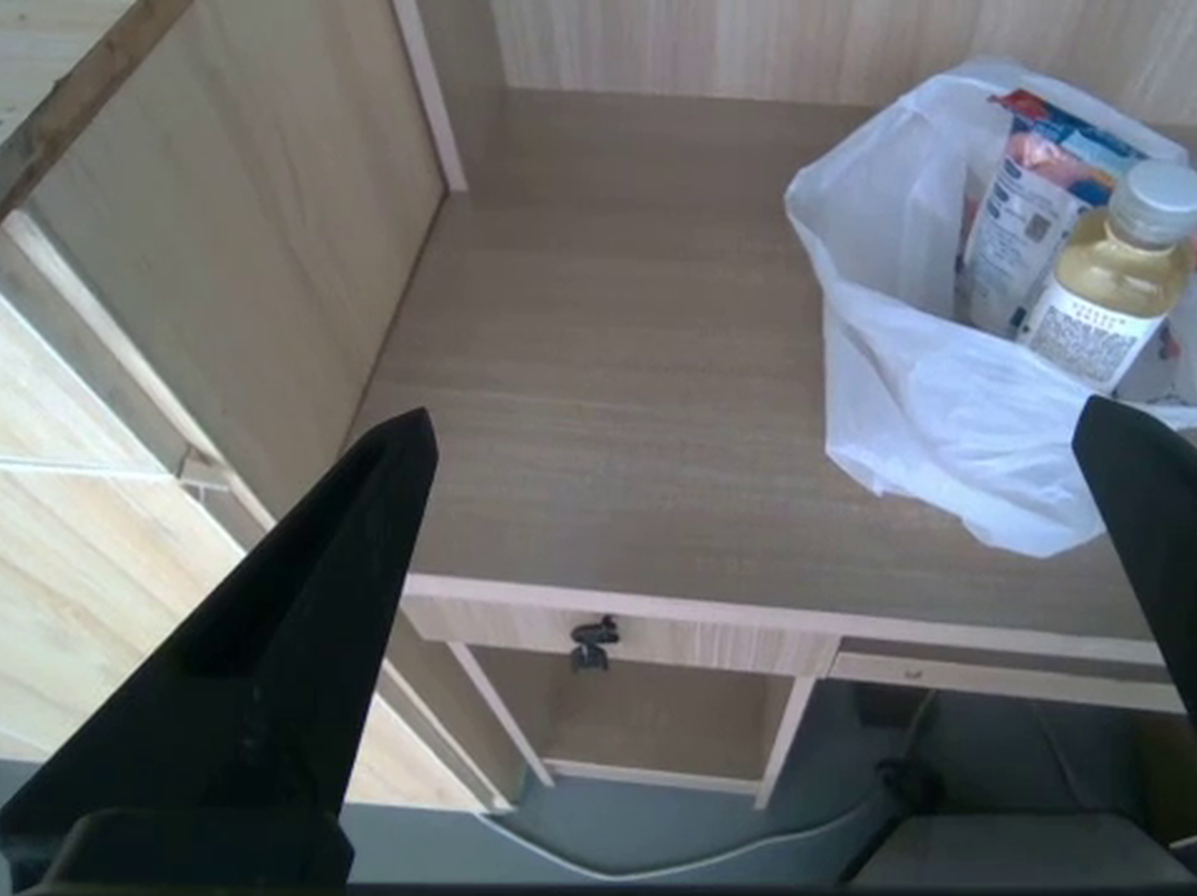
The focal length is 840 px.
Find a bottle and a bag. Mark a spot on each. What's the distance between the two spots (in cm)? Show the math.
Bottle: at (1122, 267), depth ≈ 39.4 cm
Bag: at (952, 410), depth ≈ 42.9 cm
Difference in the image plane ≈ 9.6 cm
Depth difference = 42.9 - 39.4 = 3.5 cm
Distance = sqrt(difference in the image plane^2 + depth difference^2) = sqrt(9.6^2 + 3.5^2) = 10.2 cm
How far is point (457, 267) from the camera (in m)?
0.59
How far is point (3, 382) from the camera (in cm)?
31.7
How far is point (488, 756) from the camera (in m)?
0.88
